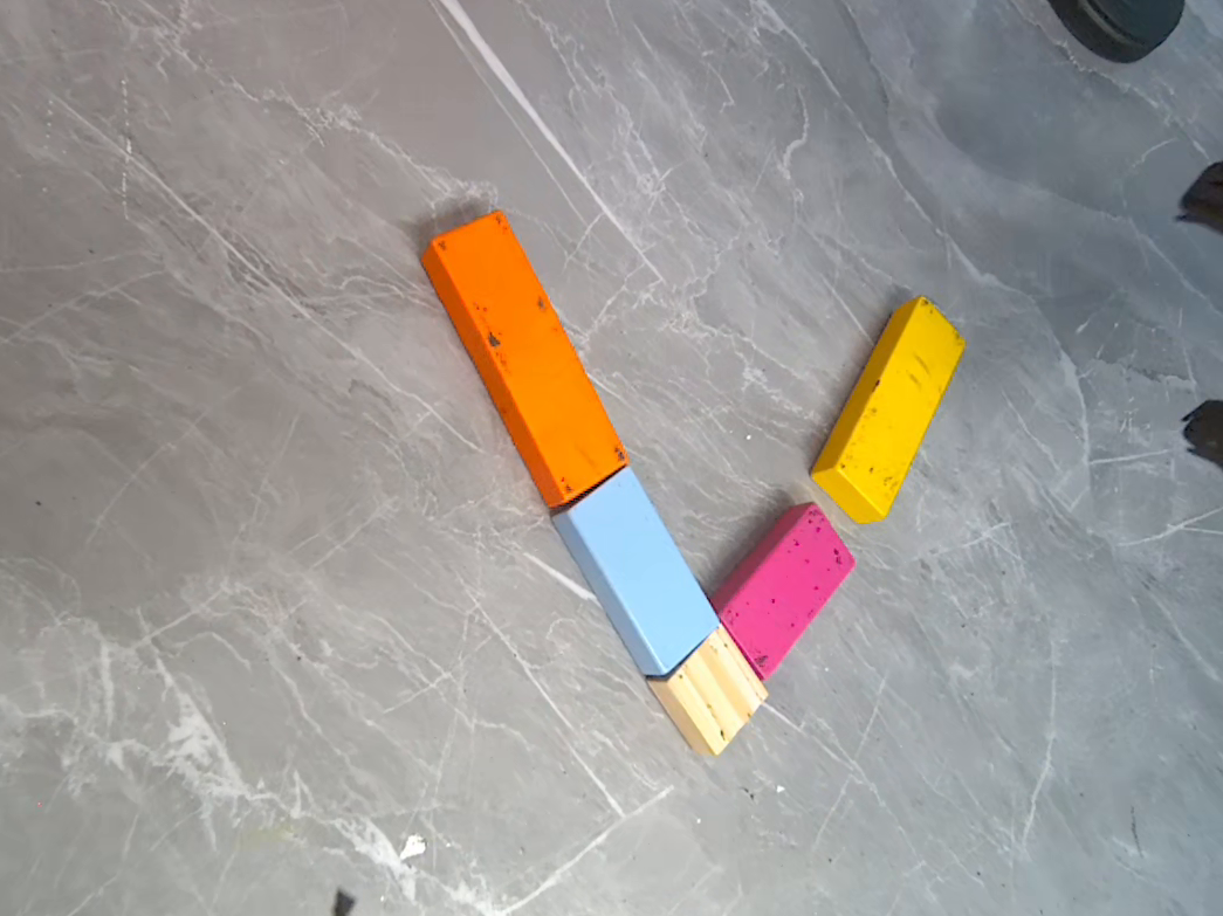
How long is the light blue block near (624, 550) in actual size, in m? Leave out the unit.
0.060
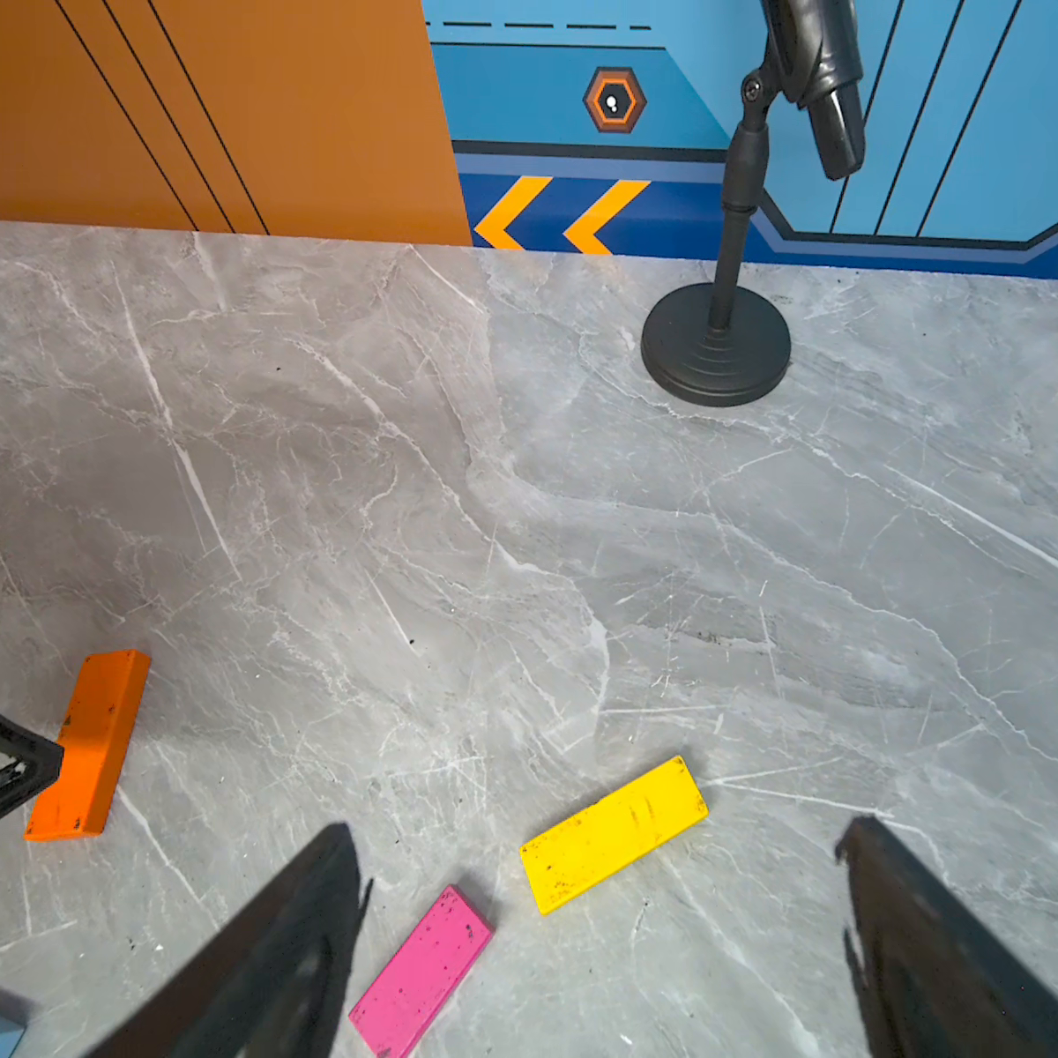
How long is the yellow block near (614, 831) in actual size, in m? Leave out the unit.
0.090
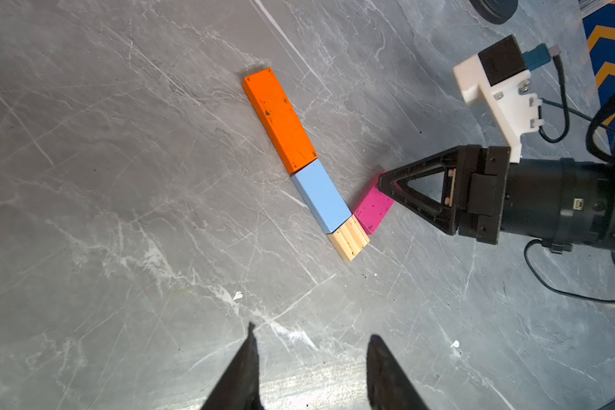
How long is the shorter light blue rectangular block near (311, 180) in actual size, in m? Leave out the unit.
0.060
